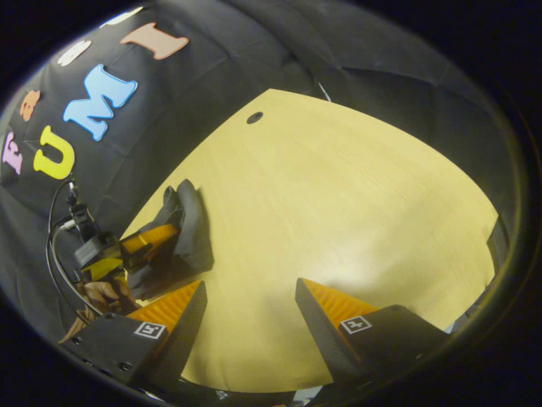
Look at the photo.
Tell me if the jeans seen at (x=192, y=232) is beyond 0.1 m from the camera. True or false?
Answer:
True.
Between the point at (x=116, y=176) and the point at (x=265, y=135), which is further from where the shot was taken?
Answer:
The point at (x=116, y=176) is the more distant one.
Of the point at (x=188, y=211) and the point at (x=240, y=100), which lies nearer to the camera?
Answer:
Should be the point at (x=188, y=211).
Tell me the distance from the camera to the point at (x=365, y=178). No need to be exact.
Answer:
Looks like 0.22 m.
